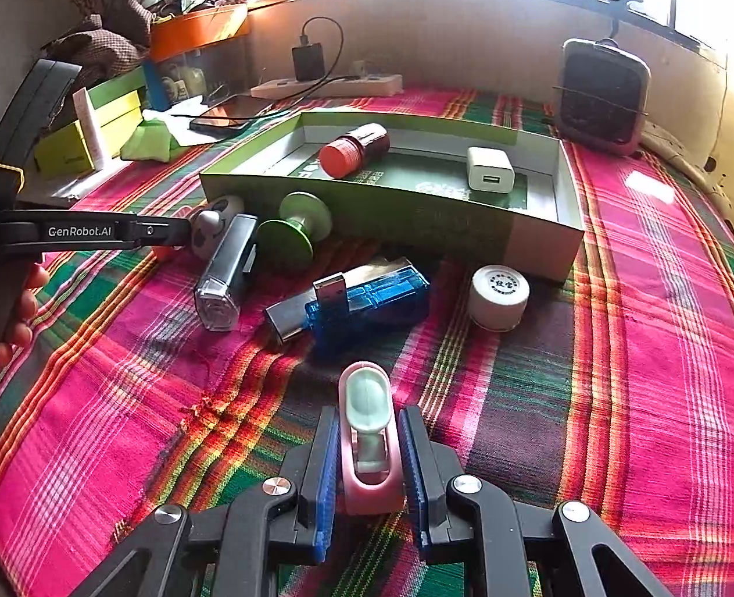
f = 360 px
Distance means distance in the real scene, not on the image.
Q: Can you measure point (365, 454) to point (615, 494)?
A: 10 centimeters or so.
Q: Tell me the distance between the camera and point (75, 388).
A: 14 centimeters or so.
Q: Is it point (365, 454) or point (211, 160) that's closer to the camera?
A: Point (365, 454) sits closer.
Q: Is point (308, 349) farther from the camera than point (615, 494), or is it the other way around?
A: Point (308, 349).
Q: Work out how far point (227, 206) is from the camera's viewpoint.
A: I'd say 21 centimeters.
